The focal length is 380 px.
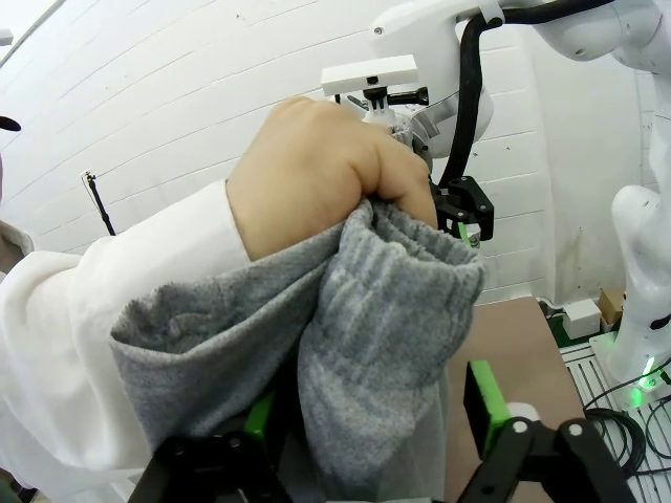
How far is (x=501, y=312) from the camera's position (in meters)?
0.76

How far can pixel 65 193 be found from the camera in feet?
6.50

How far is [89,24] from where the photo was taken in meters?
1.48

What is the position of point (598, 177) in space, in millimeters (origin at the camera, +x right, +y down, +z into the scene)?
(1257, -375, 1466)

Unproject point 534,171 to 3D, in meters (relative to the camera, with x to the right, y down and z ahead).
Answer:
(0.919, -0.390, 1.540)

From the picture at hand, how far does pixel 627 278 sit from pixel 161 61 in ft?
6.56

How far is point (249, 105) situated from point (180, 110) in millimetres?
365

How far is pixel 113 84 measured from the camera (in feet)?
5.38

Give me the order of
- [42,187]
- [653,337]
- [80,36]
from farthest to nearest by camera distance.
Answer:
[42,187] > [80,36] > [653,337]

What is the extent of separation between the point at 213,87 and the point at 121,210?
924mm

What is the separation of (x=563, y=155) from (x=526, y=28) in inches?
23.52

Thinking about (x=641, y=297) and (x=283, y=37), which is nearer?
(x=641, y=297)

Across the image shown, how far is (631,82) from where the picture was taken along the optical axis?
122.6cm

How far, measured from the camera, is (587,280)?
169.5 cm

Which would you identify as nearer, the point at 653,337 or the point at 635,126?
the point at 653,337

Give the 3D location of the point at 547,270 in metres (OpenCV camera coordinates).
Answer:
(1.098, 0.074, 1.730)

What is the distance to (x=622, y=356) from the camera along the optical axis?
603 millimetres

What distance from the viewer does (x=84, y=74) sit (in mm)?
1620

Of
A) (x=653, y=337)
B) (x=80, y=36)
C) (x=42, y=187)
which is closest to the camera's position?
(x=653, y=337)

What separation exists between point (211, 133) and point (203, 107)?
136 mm

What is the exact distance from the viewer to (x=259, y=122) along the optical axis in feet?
5.44

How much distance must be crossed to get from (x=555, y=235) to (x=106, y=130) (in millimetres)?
2421
